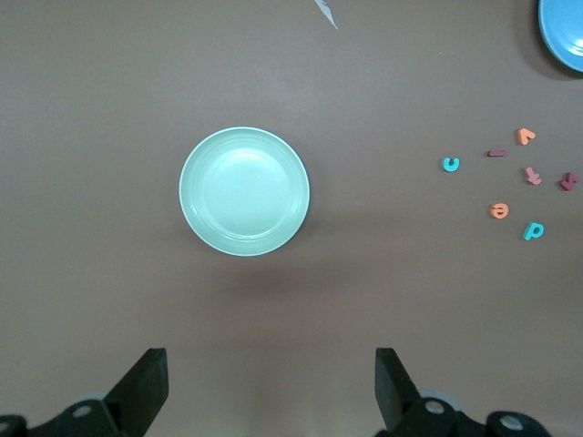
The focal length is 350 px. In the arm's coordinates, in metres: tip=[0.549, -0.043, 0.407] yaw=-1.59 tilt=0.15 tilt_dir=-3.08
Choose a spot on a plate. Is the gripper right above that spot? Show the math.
Plate: pixel (243, 190)
Where the gripper would land: (284, 202)
Offset right in the picture ≈ -0.062 m
Offset up in the picture ≈ 0.020 m
Picture right, in the arm's axes = (cos(yaw), sin(yaw)) = (cos(-1.59), sin(-1.59)) = (-0.019, -1.000)
Picture up, in the arm's axes = (-sin(yaw), cos(yaw)) = (1.000, -0.019)
Move = offset right × picture right + offset up × picture up = -0.062 × (-0.019, -1.000) + 0.020 × (1.000, -0.019) = (0.021, 0.062) m
New position = tip + move = (0.549, -0.043) + (0.021, 0.062) = (0.570, 0.019) m
Length of the move = √(0.021² + 0.062²) = 0.065 m
Lined up (within 0.02 m)? 0.065 ≥ 0.02, so no
